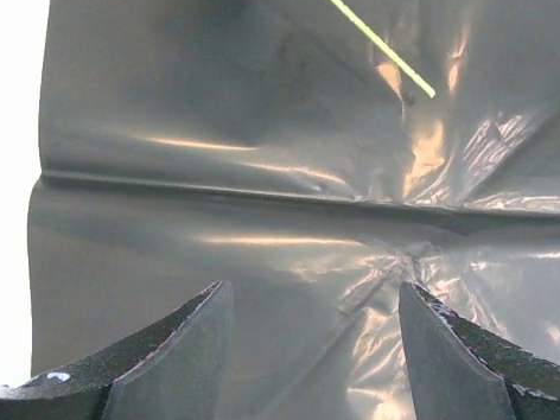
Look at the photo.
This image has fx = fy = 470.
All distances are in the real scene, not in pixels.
The Euclidean distance from point x=150, y=71 to point x=444, y=188 measures 247 mm.
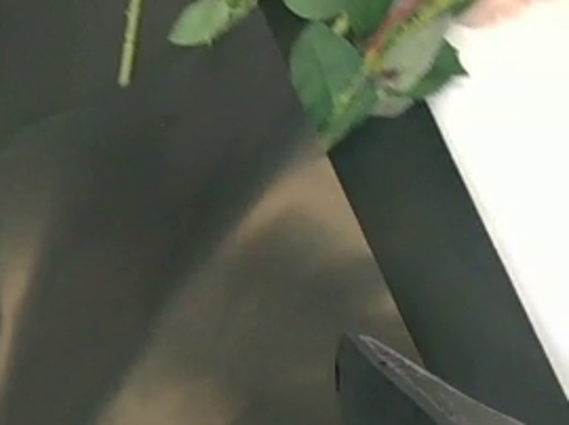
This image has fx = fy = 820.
The Euclidean distance from point x=159, y=316 to point x=102, y=36 measures 152 mm.
